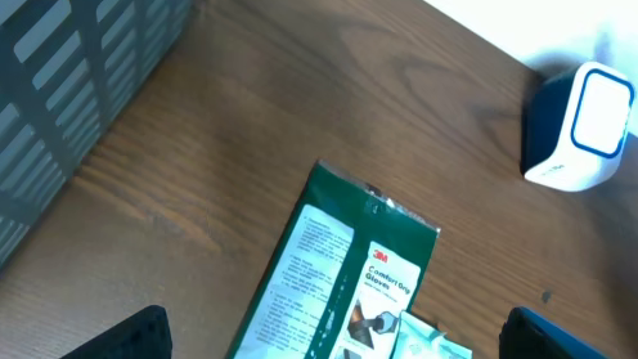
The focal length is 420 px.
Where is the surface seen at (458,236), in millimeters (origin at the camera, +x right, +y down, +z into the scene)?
(144, 58, 426)

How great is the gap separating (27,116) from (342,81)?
1.001ft

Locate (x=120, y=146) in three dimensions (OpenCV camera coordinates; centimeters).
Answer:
(-16.0, -2.7, 34.1)

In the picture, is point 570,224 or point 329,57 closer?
point 329,57

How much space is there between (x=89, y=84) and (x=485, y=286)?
0.390 metres

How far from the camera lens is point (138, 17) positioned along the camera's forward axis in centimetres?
21.1

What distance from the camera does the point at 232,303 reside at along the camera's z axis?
0.340 meters

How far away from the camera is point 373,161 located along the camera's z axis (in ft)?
1.359

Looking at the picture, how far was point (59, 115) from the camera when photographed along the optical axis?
191mm

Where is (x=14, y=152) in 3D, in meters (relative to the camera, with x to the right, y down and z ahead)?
(-0.123, -0.011, 0.171)

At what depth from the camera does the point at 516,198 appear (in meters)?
0.463

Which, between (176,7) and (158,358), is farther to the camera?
(176,7)

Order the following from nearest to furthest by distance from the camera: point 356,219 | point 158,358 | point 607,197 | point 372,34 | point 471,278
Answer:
point 158,358 < point 356,219 < point 471,278 < point 372,34 < point 607,197

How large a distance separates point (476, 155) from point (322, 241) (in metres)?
0.210

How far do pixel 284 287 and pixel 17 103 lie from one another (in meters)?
0.242

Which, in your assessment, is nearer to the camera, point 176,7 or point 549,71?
point 176,7

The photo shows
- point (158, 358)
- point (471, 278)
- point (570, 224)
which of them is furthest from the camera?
point (570, 224)

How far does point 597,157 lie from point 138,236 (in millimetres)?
452

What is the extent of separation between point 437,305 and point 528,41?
0.330 meters

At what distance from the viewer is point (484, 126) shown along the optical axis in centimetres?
47.3

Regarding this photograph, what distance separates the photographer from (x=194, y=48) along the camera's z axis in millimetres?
382

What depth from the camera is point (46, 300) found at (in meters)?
0.300

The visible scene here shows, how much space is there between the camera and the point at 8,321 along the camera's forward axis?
0.291m
